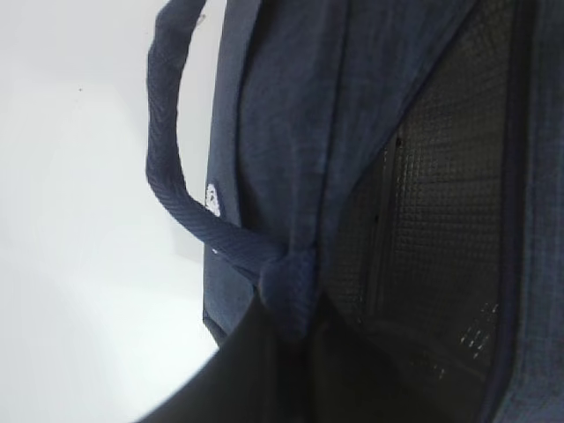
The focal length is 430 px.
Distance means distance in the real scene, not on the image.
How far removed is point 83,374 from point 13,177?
16.4cm

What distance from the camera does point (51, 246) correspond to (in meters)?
0.341

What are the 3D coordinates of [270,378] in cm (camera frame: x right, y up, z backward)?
(-0.2, -3.1, -7.4)

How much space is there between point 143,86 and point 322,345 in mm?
296

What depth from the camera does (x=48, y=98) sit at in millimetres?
340

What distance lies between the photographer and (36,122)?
0.341 m

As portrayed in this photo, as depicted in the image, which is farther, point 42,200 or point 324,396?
point 42,200

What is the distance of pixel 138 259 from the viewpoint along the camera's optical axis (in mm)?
335

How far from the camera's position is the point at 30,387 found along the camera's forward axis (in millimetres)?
344

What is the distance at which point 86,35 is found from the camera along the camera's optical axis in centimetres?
33.6

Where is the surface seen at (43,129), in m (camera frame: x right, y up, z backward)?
(-0.186, 0.052, -0.341)

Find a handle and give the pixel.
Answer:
[168,176]

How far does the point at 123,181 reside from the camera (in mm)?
335

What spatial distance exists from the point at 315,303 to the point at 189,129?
10.10 inches

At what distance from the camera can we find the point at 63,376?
1.121 ft

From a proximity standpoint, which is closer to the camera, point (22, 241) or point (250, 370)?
point (250, 370)

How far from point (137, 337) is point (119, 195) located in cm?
11.1

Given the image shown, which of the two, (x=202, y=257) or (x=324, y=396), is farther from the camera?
(x=202, y=257)
